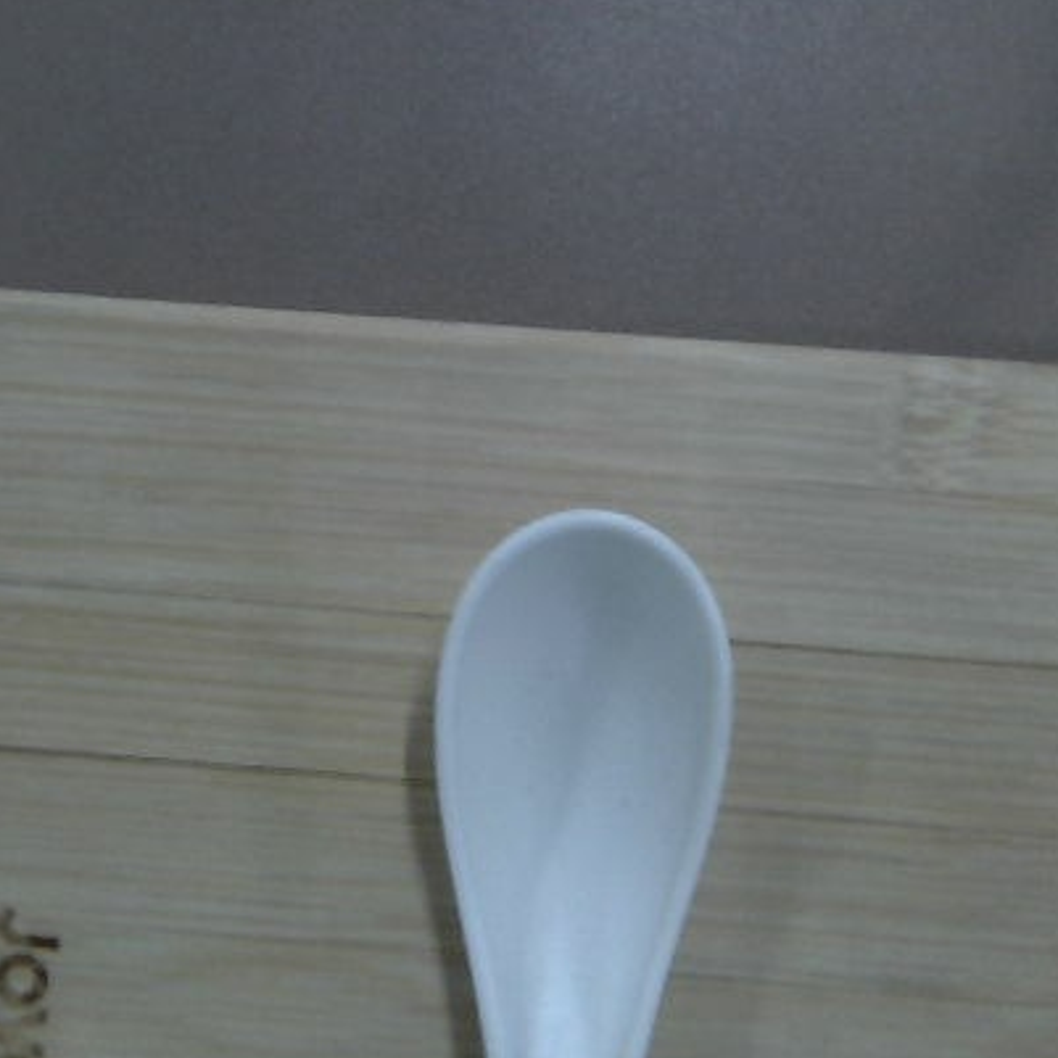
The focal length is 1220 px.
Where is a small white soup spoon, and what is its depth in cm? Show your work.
Pixel: (581, 729)
Edge pixels: (441, 816), (716, 816)
Apparent size = 716 - 441 = 275 px
True size ≈ 3.6 cm
Distance = focal length · true size / apparent size = 1220 · 3.6 / 275 = 16.0 cm
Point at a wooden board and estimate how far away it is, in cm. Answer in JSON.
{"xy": [180, 544], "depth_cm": 17.2}
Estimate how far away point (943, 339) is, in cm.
18.2
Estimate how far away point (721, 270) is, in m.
0.18
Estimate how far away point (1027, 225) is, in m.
0.18
